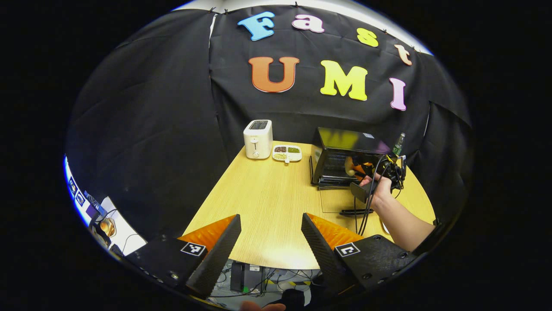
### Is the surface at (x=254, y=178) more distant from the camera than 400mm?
Yes

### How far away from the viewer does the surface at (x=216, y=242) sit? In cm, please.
8.1cm

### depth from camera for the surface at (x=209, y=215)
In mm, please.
369mm

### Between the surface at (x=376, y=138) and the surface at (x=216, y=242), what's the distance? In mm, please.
689mm

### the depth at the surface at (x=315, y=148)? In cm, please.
54.2cm

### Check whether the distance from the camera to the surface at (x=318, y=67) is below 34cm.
No

